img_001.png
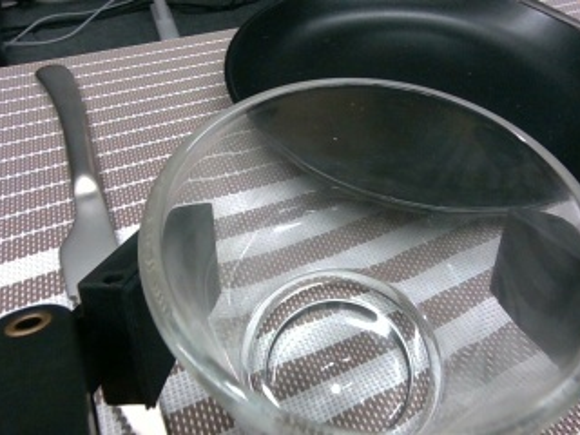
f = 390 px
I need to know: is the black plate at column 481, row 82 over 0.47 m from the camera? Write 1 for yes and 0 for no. 0
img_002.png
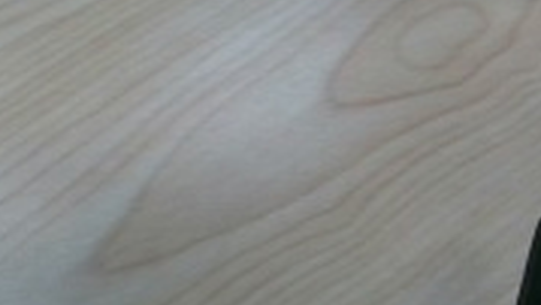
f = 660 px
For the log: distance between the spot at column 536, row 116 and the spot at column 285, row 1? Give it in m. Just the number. 0.056
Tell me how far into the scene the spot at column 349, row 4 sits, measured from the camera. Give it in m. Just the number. 0.152
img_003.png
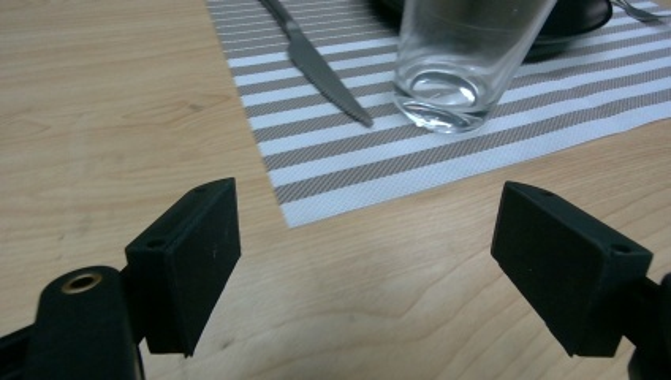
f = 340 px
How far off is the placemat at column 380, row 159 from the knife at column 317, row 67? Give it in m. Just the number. 0.092
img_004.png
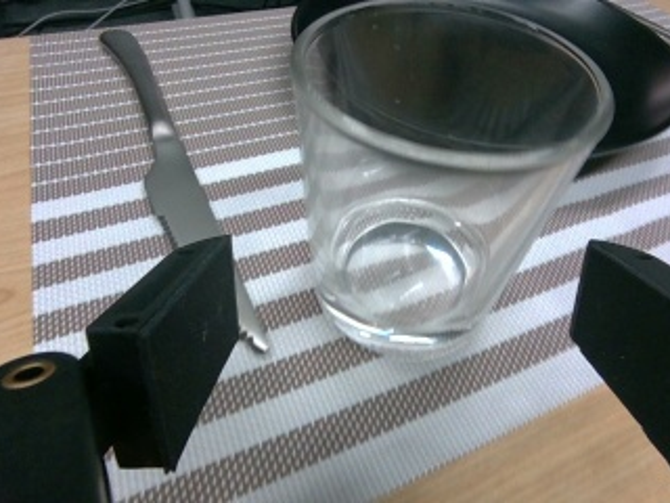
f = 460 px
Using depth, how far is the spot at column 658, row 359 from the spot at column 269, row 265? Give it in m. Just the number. 0.127
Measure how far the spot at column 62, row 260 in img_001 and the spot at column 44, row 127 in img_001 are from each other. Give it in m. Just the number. 0.091
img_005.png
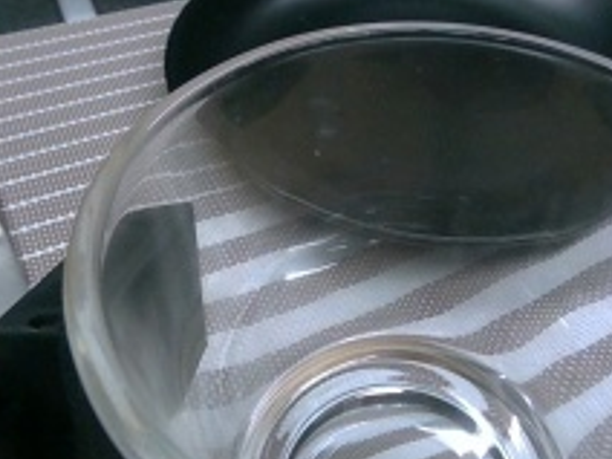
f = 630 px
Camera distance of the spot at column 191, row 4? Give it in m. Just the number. 0.267
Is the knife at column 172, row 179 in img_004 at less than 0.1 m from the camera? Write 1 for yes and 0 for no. 0
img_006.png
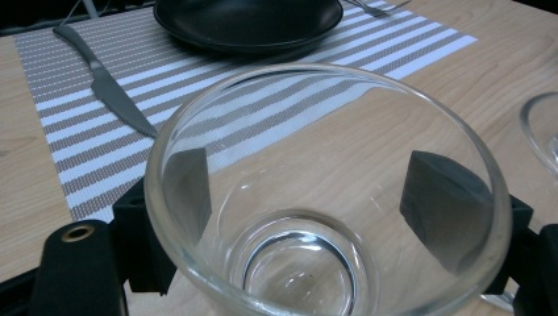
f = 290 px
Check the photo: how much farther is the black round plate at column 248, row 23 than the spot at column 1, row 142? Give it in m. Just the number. 0.132
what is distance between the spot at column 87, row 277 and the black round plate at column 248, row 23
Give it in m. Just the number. 0.341
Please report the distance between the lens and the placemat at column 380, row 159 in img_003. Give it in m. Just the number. 0.190
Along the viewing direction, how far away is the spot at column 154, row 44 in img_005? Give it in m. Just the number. 0.294
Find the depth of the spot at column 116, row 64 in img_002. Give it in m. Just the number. 0.130
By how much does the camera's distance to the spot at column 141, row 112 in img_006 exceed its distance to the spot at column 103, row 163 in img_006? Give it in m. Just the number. 0.034
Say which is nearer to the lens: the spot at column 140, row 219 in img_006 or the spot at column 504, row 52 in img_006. spot at column 140, row 219 in img_006
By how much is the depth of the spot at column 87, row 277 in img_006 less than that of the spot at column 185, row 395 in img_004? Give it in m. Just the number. 0.029
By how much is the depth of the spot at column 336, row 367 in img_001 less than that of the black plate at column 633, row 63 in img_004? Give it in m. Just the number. 0.131
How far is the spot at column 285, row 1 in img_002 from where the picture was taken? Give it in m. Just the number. 0.149
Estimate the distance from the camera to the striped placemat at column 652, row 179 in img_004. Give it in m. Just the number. 0.210
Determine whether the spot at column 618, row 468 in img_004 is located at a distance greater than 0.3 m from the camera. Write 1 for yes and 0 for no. 0
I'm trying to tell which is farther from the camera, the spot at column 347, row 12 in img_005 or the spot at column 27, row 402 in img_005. spot at column 347, row 12 in img_005
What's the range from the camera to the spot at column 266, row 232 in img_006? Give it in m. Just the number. 0.147
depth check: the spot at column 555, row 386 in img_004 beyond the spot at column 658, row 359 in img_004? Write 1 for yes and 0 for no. 1
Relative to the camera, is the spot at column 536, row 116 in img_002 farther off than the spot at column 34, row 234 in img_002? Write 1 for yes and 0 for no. 1
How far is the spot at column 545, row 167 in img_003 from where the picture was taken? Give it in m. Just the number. 0.194
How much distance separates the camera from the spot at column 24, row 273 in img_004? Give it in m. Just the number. 0.168
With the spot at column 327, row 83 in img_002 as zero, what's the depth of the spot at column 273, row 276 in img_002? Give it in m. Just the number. -0.025
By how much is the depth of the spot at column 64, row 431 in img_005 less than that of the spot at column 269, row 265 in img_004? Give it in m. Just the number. 0.102
